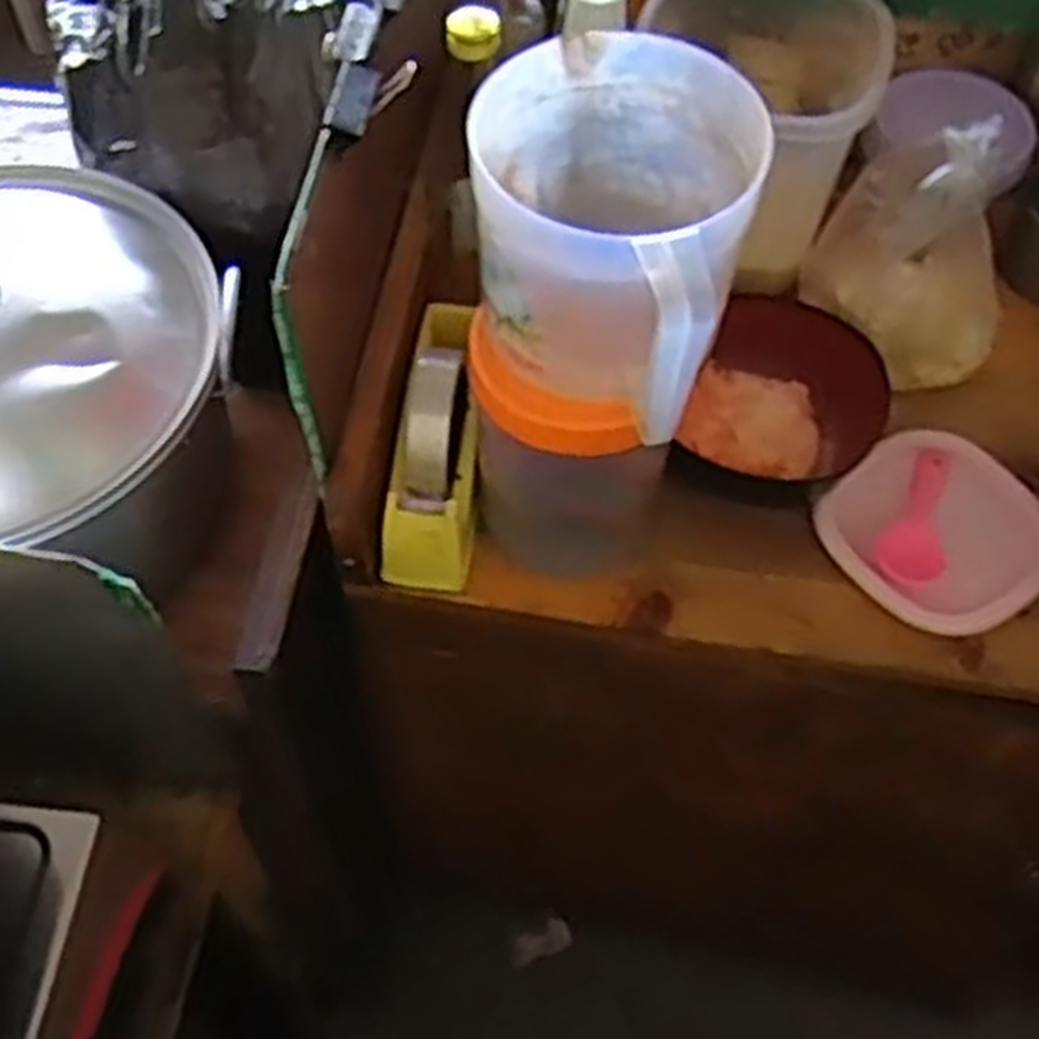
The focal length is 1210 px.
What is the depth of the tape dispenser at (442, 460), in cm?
78.4
